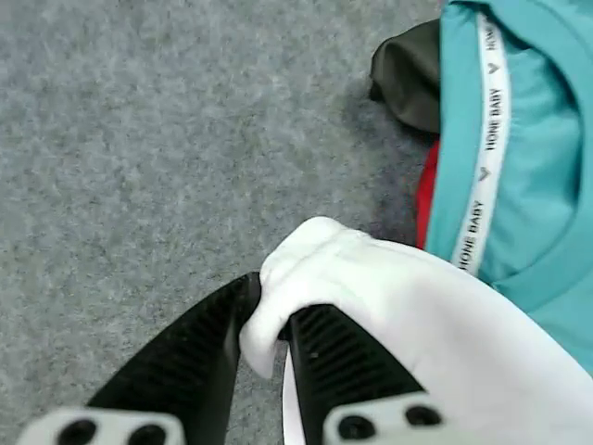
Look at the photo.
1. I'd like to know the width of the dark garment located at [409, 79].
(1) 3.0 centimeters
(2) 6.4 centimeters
(1) 3.0 centimeters
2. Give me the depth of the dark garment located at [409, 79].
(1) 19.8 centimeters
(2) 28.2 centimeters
(1) 19.8 centimeters
